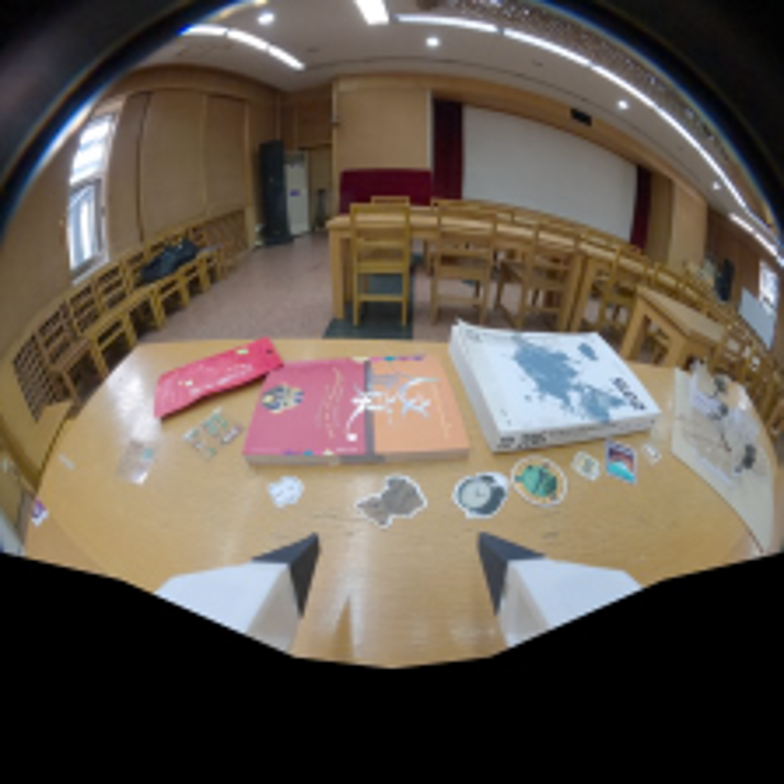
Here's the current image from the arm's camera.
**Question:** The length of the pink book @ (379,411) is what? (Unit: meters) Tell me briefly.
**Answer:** I'd say 0.228 m.

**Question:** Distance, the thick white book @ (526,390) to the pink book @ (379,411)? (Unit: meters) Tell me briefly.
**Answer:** Around 0.172 m.

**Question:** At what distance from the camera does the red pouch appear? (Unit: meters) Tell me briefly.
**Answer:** Approximately 0.363 m.

